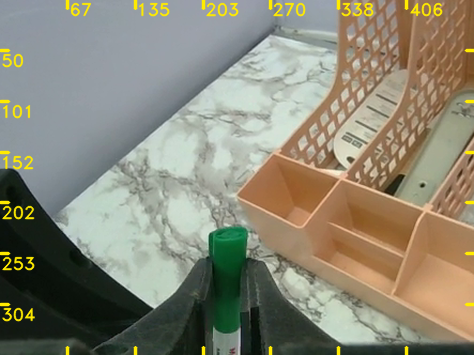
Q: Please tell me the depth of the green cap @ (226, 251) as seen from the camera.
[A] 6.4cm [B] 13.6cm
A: [B] 13.6cm
